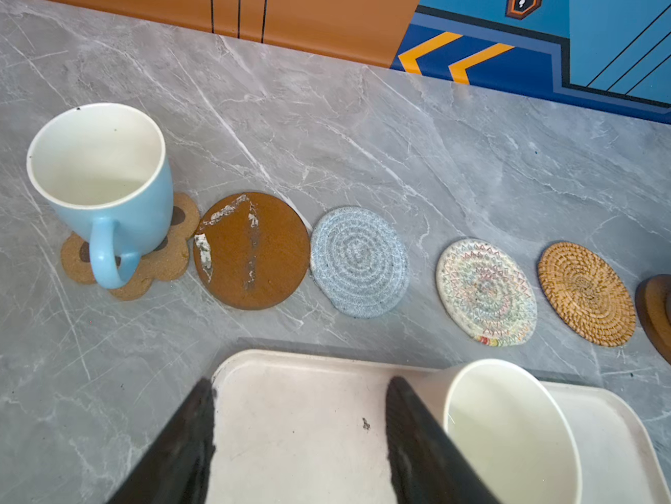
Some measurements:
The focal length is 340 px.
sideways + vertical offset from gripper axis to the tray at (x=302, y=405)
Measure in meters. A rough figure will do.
0.00 right, 0.17 down
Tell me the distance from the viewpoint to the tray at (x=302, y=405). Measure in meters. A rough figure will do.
0.27
